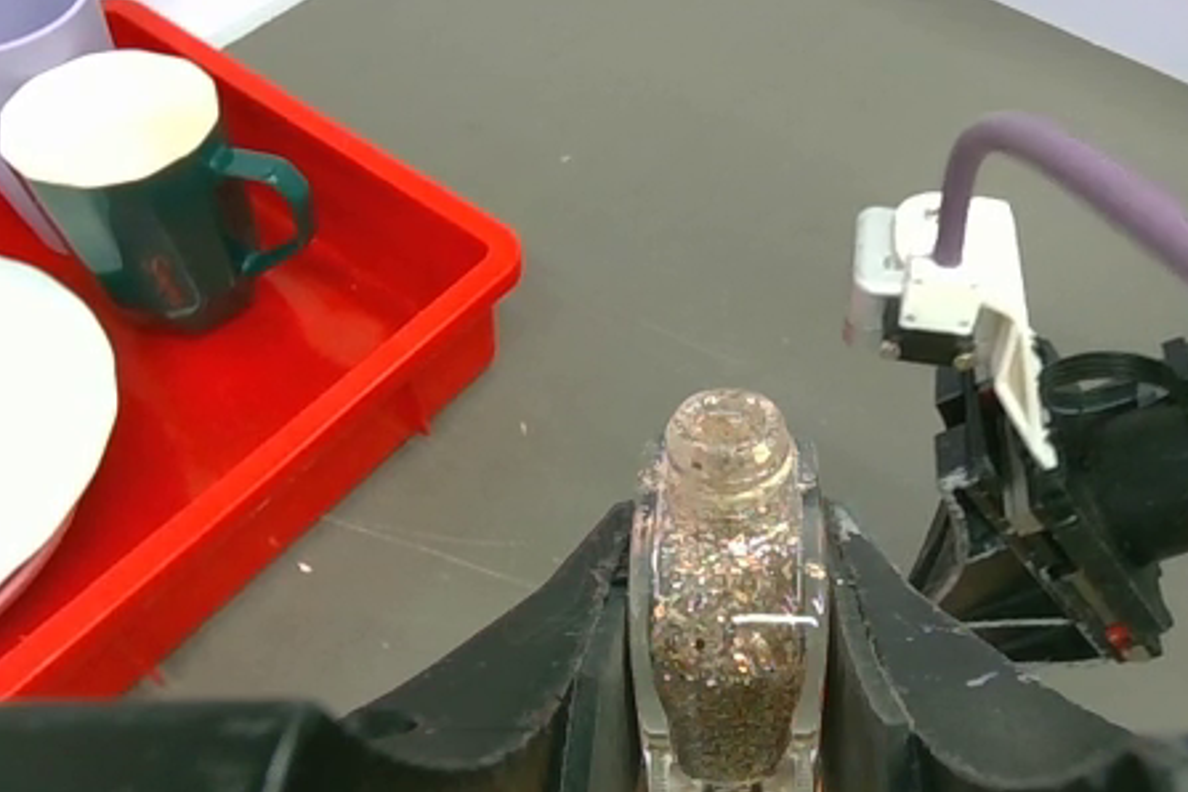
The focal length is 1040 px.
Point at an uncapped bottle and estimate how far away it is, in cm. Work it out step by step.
Position in the image: (729, 636)
Edges: (631, 599), (827, 599)
Span in the image = 827 - 631 = 196 px
True span ≈ 2.0 cm
Distance from the camera = focal length * true span / span in the image = 1040 * 2.0 / 196 = 10.6 cm
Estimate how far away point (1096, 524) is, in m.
0.289
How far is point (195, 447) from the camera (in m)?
0.468
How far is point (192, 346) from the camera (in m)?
0.500
